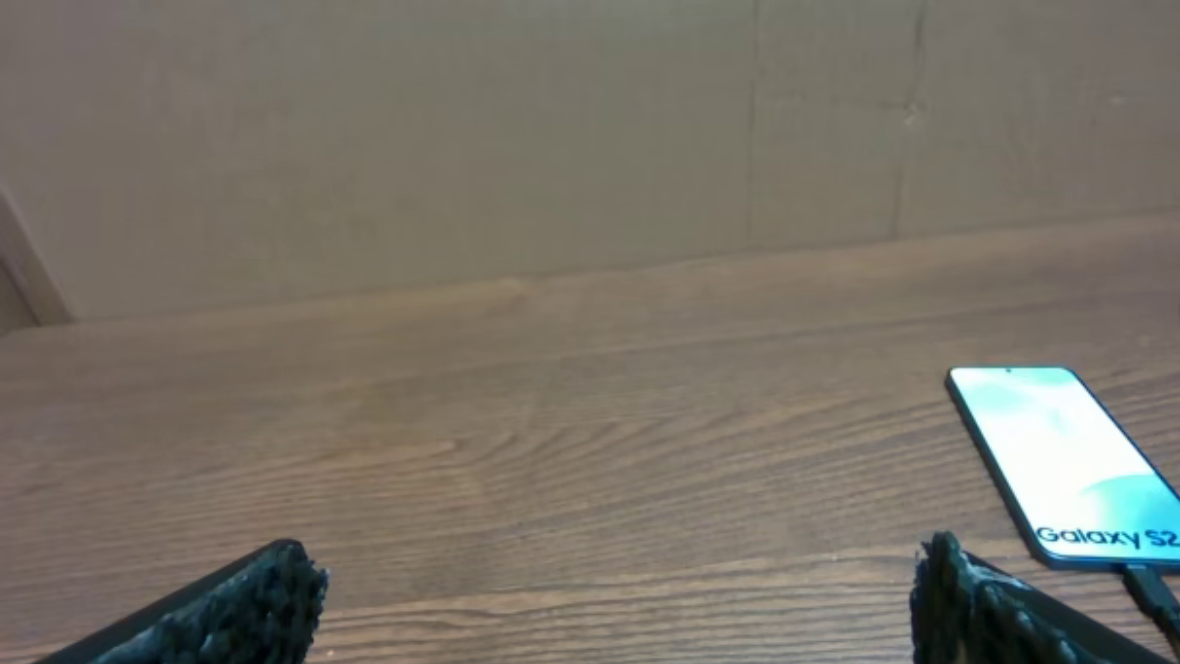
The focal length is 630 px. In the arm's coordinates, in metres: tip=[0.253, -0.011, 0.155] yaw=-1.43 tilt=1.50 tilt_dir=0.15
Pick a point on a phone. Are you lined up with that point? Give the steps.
Phone: pixel (1081, 468)
Spot straight below the gripper: below the picture
Error right in the picture ≈ 0.231 m
Error up in the picture ≈ 0.191 m
Picture right, in the arm's axes = (cos(yaw), sin(yaw)) = (cos(-1.43), sin(-1.43)) = (0.140, -0.990)
Picture up, in the arm's axes = (-sin(yaw), cos(yaw)) = (0.990, 0.140)
Move = error right × picture right + error up × picture up = 0.231 × (0.140, -0.990) + 0.191 × (0.990, 0.140) = (0.221, -0.202) m
Target = tip + move = (0.253, -0.011) + (0.221, -0.202) = (0.474, -0.213) m
Length of the move = √(0.221² + (-0.202)²) = 0.299 m
Lined up (within 0.02 m)? 0.299 ≥ 0.02, so no
